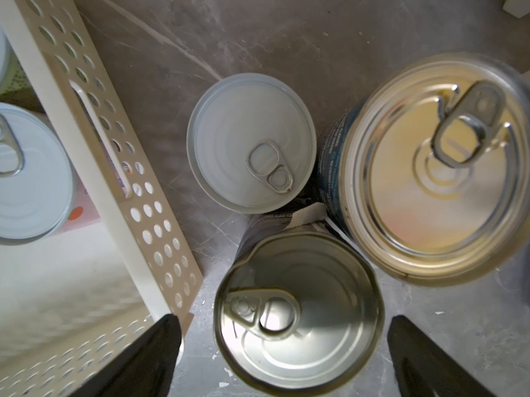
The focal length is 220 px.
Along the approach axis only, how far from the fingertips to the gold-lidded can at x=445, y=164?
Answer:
Roughly 2.4 centimeters ahead of the tips.
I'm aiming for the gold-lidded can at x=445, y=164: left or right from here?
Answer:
Right, that's it.
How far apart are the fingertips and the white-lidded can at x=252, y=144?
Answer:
I'd put it at 9.1 centimeters.
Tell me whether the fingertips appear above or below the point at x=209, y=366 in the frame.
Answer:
The fingertips appear above the point at x=209, y=366 in the frame.
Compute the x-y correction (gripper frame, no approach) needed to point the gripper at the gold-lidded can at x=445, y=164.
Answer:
It's 6.6 centimeters right and 5.9 centimeters up.
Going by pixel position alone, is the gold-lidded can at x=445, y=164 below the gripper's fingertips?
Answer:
No.
